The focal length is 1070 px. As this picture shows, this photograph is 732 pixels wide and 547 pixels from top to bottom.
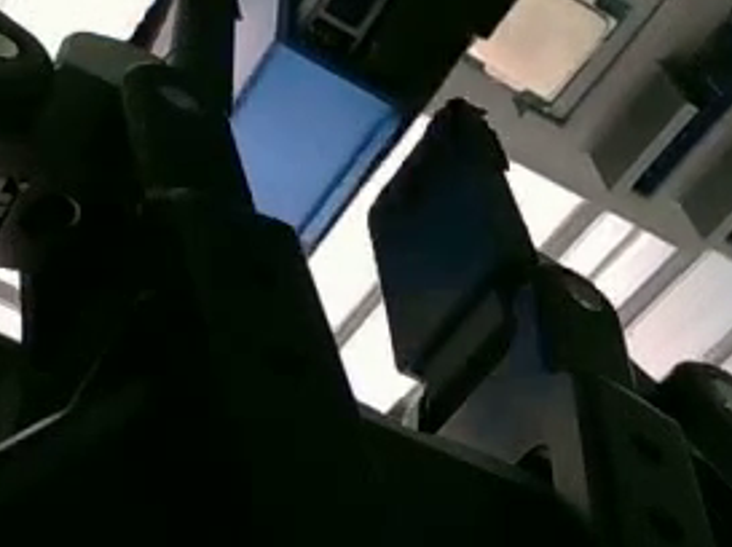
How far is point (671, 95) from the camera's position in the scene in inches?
12.18

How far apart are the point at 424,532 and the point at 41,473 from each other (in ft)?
0.102

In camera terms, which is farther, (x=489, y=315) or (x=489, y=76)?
(x=489, y=76)

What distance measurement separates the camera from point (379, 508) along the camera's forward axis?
0.077 metres

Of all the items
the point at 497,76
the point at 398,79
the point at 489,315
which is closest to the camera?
the point at 489,315

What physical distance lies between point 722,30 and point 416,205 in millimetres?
197

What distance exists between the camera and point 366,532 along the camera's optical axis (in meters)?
0.074

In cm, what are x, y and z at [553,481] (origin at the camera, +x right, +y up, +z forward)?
(1.7, -1.9, 10.1)

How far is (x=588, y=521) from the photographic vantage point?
9.1 cm

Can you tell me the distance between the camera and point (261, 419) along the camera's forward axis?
0.256ft

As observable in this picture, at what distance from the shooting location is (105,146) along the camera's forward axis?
4.20 inches

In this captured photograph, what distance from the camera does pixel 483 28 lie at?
5.90 inches

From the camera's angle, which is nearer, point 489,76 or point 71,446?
point 71,446

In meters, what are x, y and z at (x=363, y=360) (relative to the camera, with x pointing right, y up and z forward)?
(-0.002, -0.031, 0.395)

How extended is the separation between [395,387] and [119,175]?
304mm

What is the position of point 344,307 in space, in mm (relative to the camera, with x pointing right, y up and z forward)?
(-8, -11, 380)

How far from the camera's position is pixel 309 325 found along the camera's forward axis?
8.8 cm

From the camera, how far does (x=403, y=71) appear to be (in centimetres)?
15.3

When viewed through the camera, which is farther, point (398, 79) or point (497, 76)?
point (497, 76)

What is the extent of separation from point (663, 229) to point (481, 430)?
0.826ft

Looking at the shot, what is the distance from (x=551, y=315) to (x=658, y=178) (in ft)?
0.675

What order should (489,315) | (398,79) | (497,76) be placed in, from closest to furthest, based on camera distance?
(489,315)
(398,79)
(497,76)

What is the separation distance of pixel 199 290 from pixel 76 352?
0.86 inches
